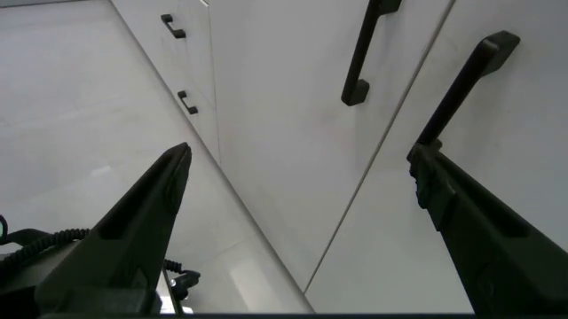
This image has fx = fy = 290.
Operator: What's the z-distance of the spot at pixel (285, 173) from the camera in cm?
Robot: 48.6 centimeters.
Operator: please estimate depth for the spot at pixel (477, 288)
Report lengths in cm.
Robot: 8.1 centimeters.
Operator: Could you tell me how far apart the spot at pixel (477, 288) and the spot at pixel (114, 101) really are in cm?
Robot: 126.0 centimeters.
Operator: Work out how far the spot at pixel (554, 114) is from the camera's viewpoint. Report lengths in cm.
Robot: 14.9 centimeters.
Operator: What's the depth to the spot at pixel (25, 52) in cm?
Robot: 128.0 centimeters.
